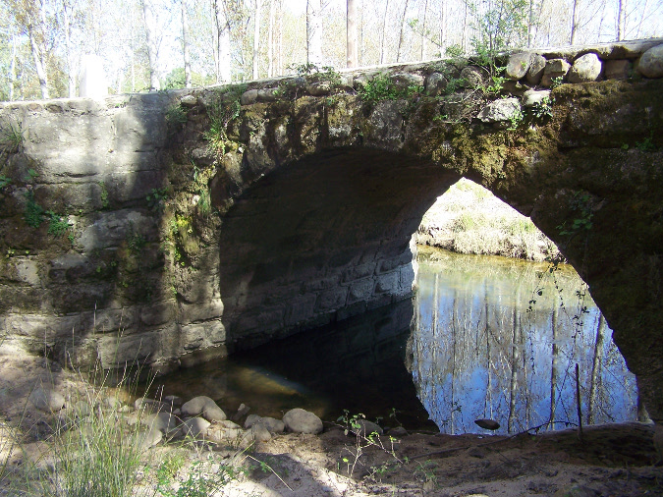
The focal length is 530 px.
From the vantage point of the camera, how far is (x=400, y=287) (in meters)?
8.94

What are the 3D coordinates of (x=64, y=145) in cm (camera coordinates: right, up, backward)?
(-253, 97, -496)

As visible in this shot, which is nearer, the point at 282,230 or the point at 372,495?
the point at 372,495

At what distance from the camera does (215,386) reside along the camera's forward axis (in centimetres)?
549

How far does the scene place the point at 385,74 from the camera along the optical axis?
418 cm

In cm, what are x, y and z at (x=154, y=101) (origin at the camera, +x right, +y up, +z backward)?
(-178, 148, -531)

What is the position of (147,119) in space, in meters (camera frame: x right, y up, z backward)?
(-1.84, 1.30, -5.28)

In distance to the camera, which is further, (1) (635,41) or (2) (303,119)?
(2) (303,119)

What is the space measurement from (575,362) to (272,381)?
3.40 m

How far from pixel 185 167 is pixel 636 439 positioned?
4.55 metres

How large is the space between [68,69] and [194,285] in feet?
43.1

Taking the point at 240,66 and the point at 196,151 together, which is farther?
the point at 240,66

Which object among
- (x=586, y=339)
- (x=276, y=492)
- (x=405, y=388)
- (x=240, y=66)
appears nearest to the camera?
(x=276, y=492)

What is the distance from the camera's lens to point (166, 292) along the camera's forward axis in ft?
18.5

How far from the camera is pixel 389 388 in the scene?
18.6ft

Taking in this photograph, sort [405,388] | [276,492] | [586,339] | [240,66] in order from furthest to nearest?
1. [240,66]
2. [586,339]
3. [405,388]
4. [276,492]

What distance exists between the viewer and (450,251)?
464 inches

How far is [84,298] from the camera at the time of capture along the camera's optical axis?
514 centimetres

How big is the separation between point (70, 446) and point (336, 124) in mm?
3150

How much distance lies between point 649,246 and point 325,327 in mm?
5096

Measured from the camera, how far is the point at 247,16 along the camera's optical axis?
1615cm

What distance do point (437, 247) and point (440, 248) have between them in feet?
0.37

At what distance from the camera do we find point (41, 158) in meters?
4.93
